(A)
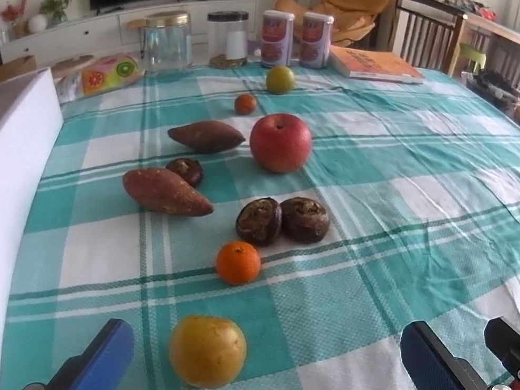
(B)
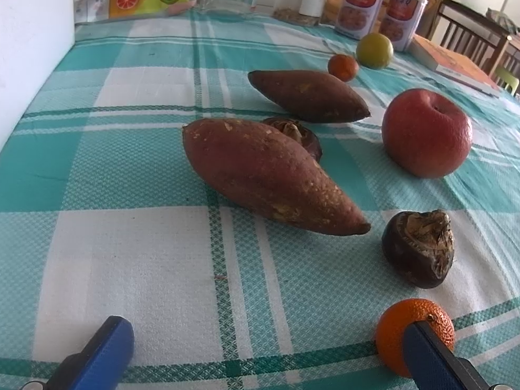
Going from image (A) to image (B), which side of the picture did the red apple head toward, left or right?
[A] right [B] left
[A]
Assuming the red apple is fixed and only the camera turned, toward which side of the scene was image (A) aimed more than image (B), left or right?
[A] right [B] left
[A]
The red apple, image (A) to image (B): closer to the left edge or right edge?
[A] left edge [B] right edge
[B]
